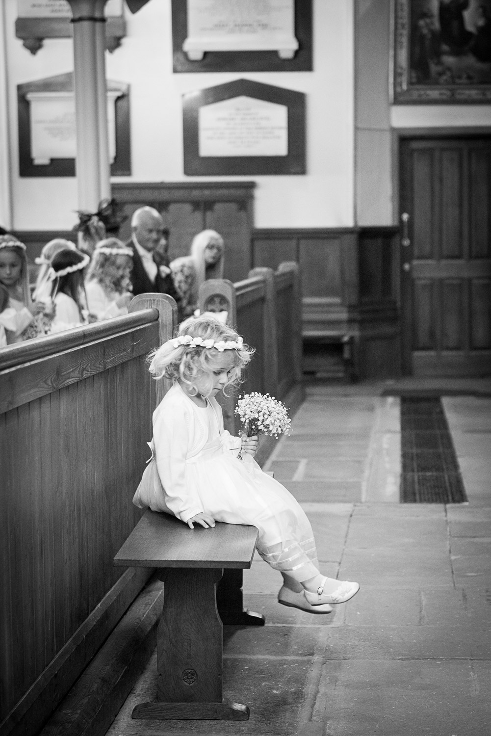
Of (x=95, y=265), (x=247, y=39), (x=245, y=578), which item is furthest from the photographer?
(x=247, y=39)

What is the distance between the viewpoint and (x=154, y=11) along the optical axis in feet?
35.3

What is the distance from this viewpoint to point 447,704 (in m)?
3.30

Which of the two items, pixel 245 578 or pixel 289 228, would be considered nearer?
pixel 245 578

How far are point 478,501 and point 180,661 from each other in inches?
121

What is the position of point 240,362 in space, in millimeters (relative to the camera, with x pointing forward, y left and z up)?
(3605, 18, 17)

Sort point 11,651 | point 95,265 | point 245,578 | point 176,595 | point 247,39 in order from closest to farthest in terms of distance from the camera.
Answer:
point 11,651, point 176,595, point 245,578, point 95,265, point 247,39

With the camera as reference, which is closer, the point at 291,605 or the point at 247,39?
the point at 291,605

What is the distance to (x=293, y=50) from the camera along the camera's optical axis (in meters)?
10.6

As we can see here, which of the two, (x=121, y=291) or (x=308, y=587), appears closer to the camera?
(x=308, y=587)

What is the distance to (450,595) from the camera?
4.36 metres

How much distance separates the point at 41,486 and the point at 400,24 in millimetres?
8849

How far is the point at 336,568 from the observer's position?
15.6 ft

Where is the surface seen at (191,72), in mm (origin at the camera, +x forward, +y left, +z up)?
(10820, 542, 2937)

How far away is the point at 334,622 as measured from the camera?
13.4ft

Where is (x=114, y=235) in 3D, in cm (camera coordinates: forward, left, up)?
(866, 104, 105)

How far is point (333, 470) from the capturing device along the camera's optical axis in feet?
22.5

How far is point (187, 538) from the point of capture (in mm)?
3338

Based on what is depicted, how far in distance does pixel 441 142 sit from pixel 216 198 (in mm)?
2353

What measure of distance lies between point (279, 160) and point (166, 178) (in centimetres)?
117

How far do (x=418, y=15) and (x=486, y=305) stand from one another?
2.99 metres

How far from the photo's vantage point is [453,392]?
1016 cm

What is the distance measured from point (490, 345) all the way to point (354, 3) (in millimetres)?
3703
